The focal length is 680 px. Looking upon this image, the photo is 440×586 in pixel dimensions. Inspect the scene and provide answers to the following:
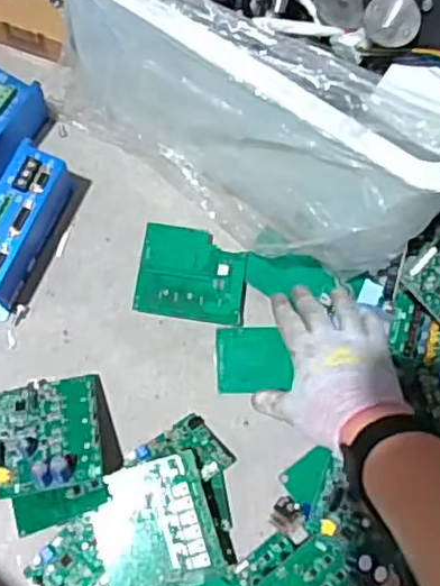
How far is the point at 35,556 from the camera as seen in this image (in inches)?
23.85

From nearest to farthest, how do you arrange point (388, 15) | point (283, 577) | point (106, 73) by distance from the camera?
1. point (388, 15)
2. point (283, 577)
3. point (106, 73)

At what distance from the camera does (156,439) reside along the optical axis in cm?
63.9

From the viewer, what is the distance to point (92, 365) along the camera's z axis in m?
0.661

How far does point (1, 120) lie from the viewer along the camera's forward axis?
2.098ft

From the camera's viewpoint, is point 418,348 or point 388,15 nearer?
point 388,15

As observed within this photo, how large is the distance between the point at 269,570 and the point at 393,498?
0.198m

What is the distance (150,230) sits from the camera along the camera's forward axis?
0.682 metres

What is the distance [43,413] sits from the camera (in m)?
0.616

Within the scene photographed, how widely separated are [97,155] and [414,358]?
389mm

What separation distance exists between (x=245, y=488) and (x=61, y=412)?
7.41 inches

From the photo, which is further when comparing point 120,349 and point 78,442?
point 120,349

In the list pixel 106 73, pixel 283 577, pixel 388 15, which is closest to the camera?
pixel 388 15

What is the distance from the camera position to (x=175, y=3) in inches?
21.07

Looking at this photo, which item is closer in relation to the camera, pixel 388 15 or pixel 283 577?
pixel 388 15

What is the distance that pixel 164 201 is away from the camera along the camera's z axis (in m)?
0.709

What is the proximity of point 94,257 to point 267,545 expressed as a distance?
32.2cm

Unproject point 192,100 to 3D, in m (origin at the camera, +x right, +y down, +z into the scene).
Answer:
(-0.025, -0.172, 0.603)

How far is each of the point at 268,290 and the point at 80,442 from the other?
9.42 inches

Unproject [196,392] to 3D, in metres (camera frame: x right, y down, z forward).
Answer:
(-0.023, 0.096, 0.662)

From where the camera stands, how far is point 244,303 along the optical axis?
2.265ft

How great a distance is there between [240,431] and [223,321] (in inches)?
4.22

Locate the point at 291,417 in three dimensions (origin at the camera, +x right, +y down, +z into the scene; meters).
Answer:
(0.060, 0.105, 0.581)
